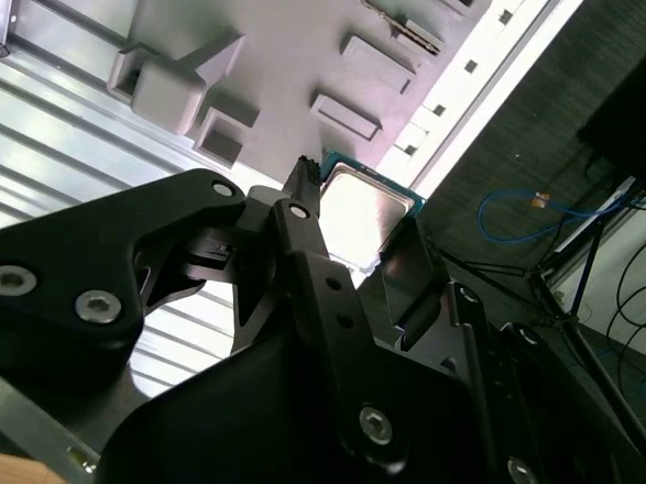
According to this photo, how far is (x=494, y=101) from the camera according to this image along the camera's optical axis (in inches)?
13.70

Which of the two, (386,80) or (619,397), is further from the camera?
(619,397)

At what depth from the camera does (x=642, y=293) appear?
4.401ft

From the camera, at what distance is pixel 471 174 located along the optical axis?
4.253ft

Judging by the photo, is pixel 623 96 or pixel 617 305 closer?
pixel 623 96

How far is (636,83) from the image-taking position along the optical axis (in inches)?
43.56

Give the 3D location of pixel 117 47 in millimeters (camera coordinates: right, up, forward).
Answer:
(-159, 150, 334)

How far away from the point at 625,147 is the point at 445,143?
1.007m

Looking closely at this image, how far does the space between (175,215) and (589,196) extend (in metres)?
1.504

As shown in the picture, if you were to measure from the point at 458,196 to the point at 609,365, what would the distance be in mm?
857

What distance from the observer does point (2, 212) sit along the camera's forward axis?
0.414 metres

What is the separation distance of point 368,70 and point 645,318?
1529 mm

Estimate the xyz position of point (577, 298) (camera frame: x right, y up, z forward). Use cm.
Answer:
(66.5, -14.8, 112.6)

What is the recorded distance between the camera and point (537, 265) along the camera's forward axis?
1337 mm

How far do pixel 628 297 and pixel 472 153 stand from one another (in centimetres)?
68.9

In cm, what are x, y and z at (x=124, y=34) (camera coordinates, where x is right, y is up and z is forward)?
(-15.0, 15.8, 32.8)

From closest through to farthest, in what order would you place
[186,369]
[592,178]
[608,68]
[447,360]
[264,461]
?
1. [264,461]
2. [447,360]
3. [186,369]
4. [608,68]
5. [592,178]

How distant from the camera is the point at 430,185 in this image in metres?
0.389

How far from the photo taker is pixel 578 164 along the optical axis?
126.5 centimetres

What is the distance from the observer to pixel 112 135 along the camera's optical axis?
37.2cm

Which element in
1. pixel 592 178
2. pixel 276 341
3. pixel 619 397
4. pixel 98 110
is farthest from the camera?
pixel 592 178

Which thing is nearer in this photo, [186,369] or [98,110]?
[98,110]

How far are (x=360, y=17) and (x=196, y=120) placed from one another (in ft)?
0.499
